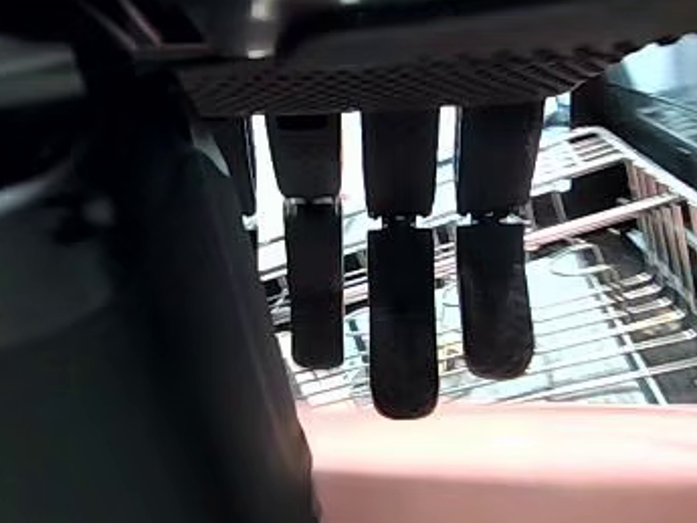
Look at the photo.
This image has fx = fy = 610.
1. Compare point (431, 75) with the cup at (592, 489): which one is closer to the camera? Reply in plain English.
Of point (431, 75) and the cup at (592, 489), the shallower in depth is point (431, 75).
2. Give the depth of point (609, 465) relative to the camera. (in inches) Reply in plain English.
The distance from the camera to point (609, 465) is 6.0 in.
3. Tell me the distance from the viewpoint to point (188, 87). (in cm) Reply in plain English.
The depth of point (188, 87) is 7.5 cm.
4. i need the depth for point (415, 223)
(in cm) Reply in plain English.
Measured from the camera, point (415, 223) is 14.2 cm away.
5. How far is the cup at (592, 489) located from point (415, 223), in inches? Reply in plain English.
As the crow flies, the cup at (592, 489) to point (415, 223) is 3.2 in.
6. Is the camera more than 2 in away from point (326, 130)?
yes
